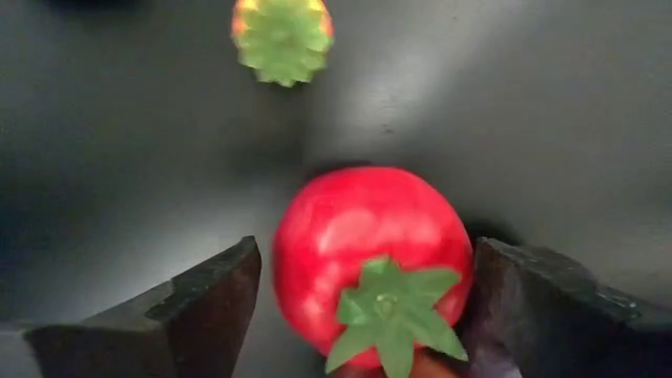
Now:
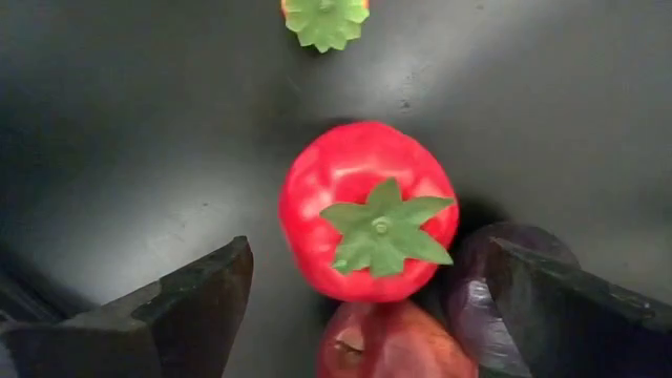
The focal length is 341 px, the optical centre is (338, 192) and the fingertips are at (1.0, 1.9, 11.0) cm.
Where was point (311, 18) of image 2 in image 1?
[267, 52]
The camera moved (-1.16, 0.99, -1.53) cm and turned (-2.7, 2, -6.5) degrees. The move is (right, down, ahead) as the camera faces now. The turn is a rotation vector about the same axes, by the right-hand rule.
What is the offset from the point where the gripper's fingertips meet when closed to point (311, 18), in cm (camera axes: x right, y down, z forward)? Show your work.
Match in image 1: (267, 52)
Lens distortion: small
With the camera's turn undone = (267, 52) rotated by (2.7, -2, 6.5) degrees = (271, 24)
Shift in x = 271 - 311 = -40 px
Pixels from centre = 271 - 338 = -67 px
Depth = (focal length × move right - pixels from centre × move ahead) / shift = (341 × (-1.16) - (-67) × (-1.53)) / (-40) = (-395.56 - 102.51) / (-40) = -498.07 / (-40) = 12.5 cm
Right of the camera = (x - centre x) × depth / focal length = (311 - 338) × 12.5 / 341 = -1.0 cm
Down from the camera = (y - centre y) × depth / focal length = (18 - 192) × 12.5 / 341 = -6.4 cm
Offset = (right, down, depth) - fingertips = (-1.0, -6.4, 12.5) - (1.0, 1.9, 11.0) = (-2.0, -8.3, 1.5) cm
Would the fingertips close on that exact spot? no
